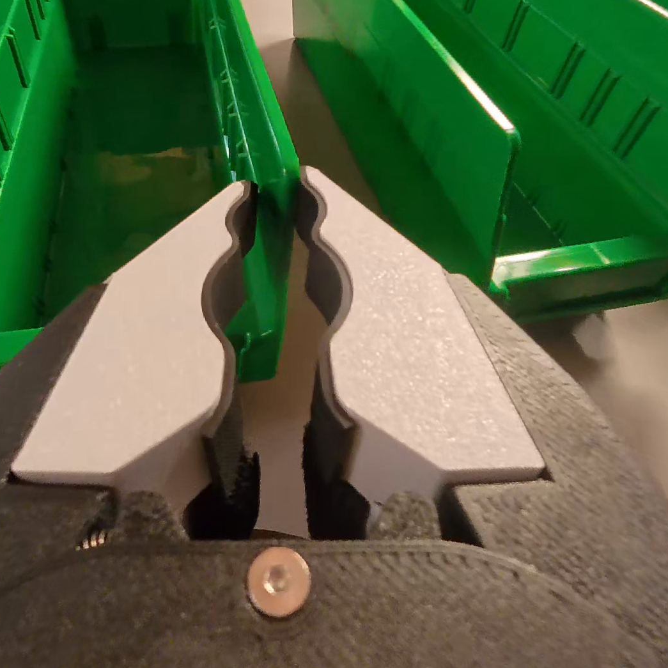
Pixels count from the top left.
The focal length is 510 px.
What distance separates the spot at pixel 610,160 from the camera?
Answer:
22.3 centimeters
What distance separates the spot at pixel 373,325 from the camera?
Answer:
8.8 centimeters
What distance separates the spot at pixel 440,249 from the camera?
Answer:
19.4 centimeters
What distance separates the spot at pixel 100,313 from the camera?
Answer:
8.5 centimeters
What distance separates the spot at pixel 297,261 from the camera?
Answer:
23.5 centimeters
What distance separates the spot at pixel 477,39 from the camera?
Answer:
28.1 centimeters
